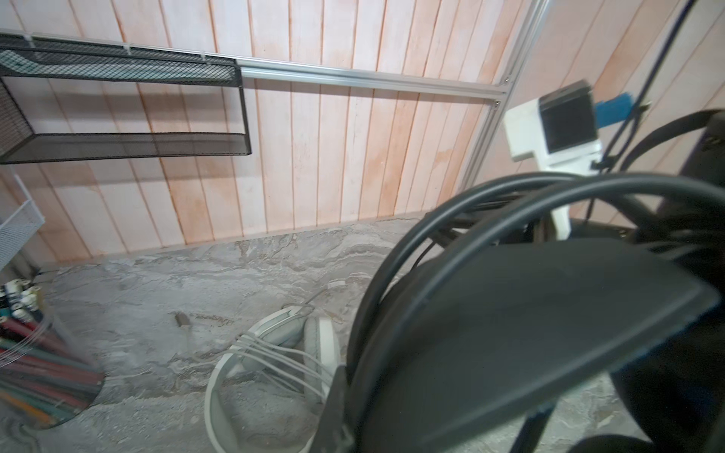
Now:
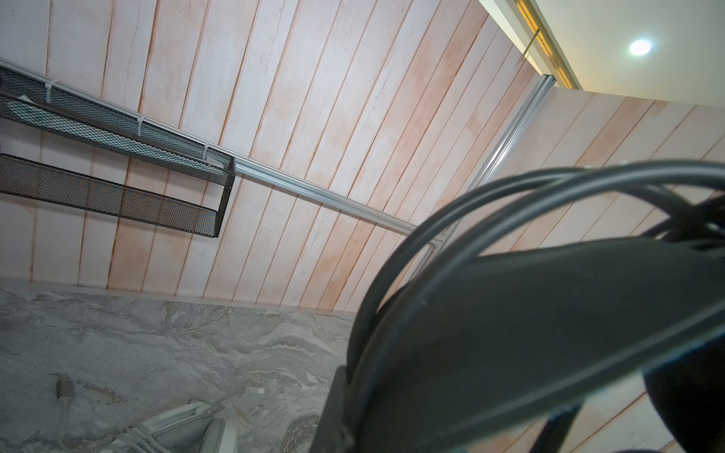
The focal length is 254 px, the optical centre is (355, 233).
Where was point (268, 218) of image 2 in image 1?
[299, 130]
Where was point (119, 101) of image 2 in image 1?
[101, 35]
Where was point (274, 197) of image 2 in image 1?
[296, 101]
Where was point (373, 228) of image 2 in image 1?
[416, 105]
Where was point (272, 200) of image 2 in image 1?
[296, 106]
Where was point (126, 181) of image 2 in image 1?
[151, 129]
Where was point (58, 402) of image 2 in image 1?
[181, 330]
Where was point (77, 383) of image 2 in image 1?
[191, 316]
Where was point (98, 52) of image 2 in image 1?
out of view
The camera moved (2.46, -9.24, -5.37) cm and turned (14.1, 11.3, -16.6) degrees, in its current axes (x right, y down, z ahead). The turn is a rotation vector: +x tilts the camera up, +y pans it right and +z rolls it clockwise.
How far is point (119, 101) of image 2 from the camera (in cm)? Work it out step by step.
Match in image 1: (101, 35)
Lens distortion: small, but non-square pixels can throw off triangulation
Depth ≈ 46.7 cm
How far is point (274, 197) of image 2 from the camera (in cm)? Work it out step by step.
Match in image 1: (296, 101)
Lens distortion: small, but non-square pixels can throw off triangulation
Depth ≈ 67.0 cm
